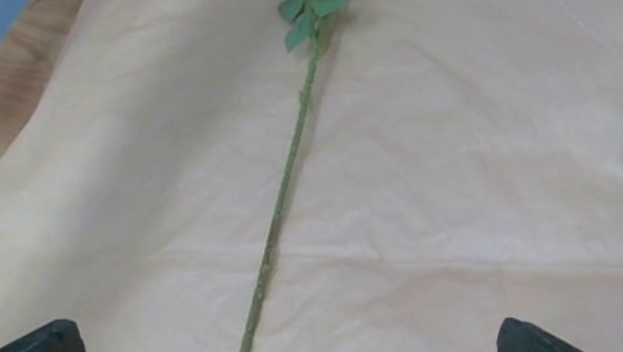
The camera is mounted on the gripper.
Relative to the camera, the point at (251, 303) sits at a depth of 41.0 centimetres.
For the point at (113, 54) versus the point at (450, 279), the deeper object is the point at (113, 54).
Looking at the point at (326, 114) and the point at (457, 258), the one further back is the point at (326, 114).
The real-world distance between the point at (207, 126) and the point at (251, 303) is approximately 15.1 centimetres.
